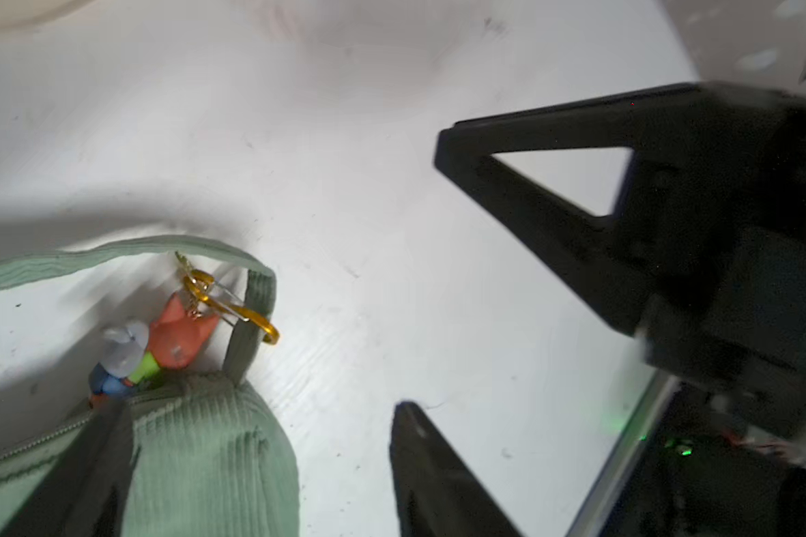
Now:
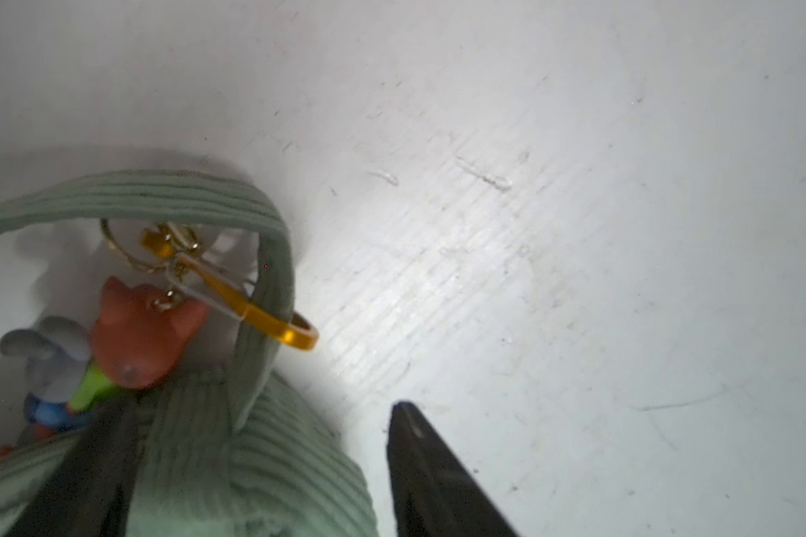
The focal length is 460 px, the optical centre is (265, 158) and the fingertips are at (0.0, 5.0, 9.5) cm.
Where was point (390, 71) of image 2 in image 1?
[310, 209]
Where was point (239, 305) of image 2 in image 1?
[243, 311]
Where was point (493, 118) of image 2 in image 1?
[353, 240]
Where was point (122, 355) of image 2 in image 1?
[171, 343]
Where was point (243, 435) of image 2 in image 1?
[244, 387]
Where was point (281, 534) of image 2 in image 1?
[264, 441]
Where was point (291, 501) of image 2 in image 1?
[268, 419]
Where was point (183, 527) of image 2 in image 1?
[215, 435]
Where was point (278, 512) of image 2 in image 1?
[264, 428]
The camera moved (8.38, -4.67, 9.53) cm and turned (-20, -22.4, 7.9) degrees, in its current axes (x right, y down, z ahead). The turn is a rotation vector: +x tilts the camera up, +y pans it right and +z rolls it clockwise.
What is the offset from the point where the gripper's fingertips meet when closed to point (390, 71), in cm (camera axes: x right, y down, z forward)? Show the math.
In image 1: (310, 209)
Lens distortion: small
Without the rotation = (310, 209) rotated by (20, 22.4, -7.9) degrees = (511, 18)
Disparity in x = 511 - 390 = 121 px
Pixels from centre = 511 - 265 = 246 px
Depth = (focal length * move right - pixels from centre * move ahead) / disparity = (460 * 8.38 - 246 * 9.53) / 121 = (3854.8 - 2344.38) / 121 = 1510.42 / 121 = 12.5 cm
Right of the camera: about 3.4 cm
Down from the camera: about -2.2 cm
Offset = (right, down, depth) - fingertips = (3.4, -2.2, 12.5) - (0.0, 5.0, 9.5) = (3.4, -7.2, 3.0) cm
Is that point where the fingertips would close? no
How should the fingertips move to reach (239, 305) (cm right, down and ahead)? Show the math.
In image 1: (243, 311)
Lens distortion: small
Without the rotation = (243, 311) rotated by (20, 22.4, -7.9) degrees = (438, 137)
Disparity in x = 438 - 239 = 199 px
Pixels from centre = 438 - 265 = 173 px
Depth = (focal length * move right - pixels from centre * move ahead) / disparity = (460 * 8.38 - 173 * 9.53) / 199 = (3854.8 - 1648.69) / 199 = 2206.11 / 199 = 11.1 cm
Right of the camera: about -0.6 cm
Down from the camera: about 3.3 cm
Offset = (right, down, depth) - fingertips = (-0.6, 3.3, 11.1) - (0.0, 5.0, 9.5) = (-0.6, -1.7, 1.6) cm
Is that point where the fingertips would close? no
